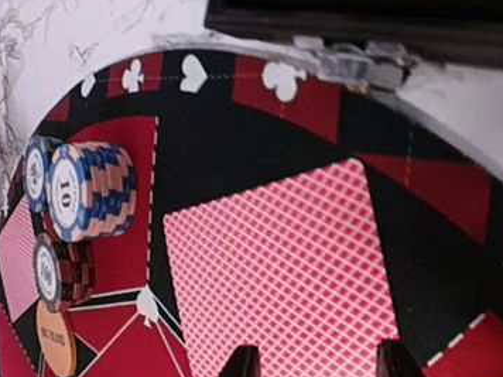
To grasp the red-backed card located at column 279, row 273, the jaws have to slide left.
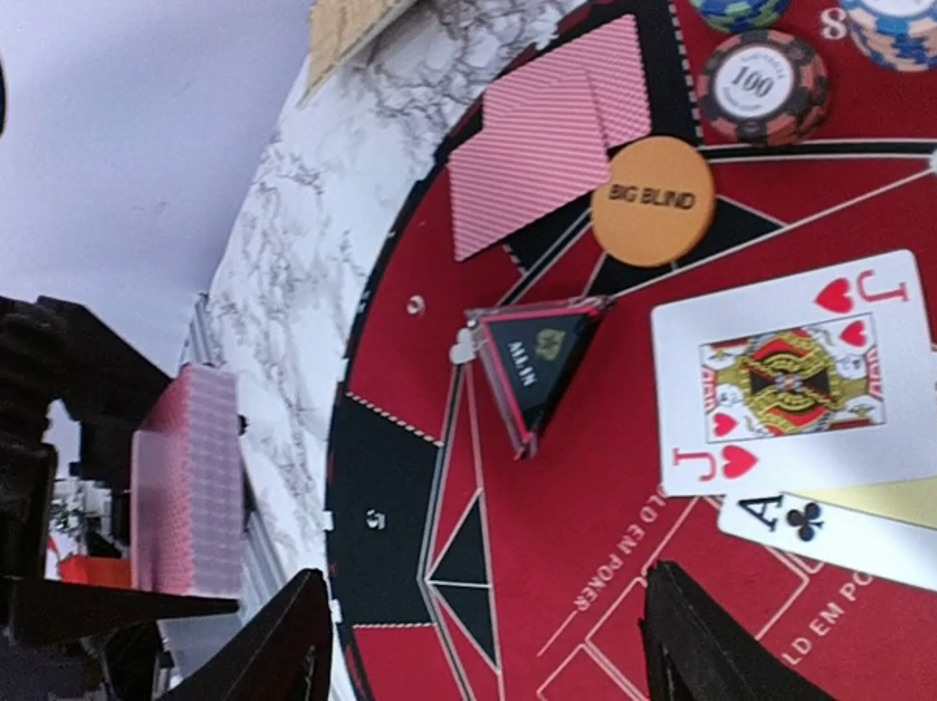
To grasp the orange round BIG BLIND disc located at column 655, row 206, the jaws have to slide right.
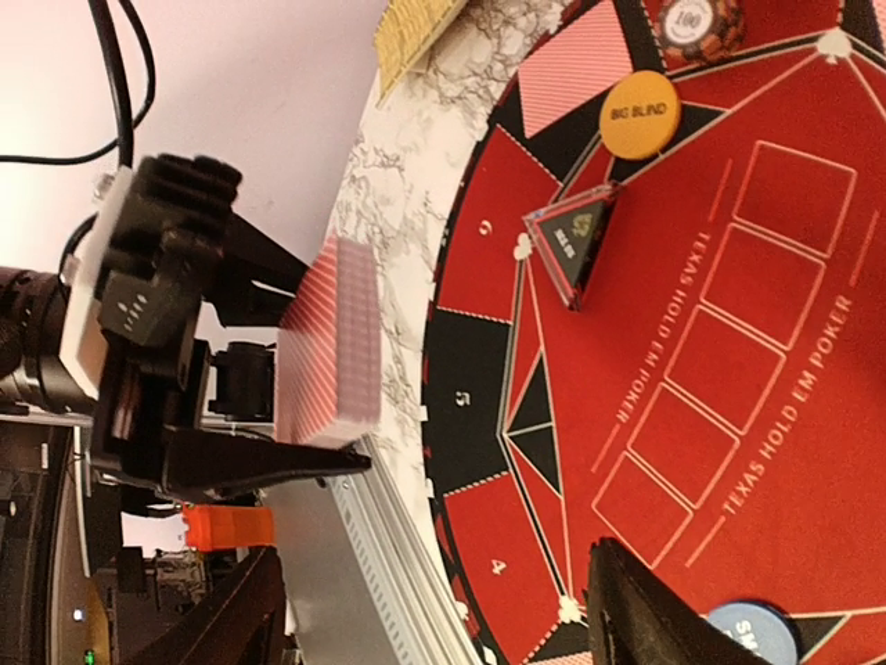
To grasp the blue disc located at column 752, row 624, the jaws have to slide right.
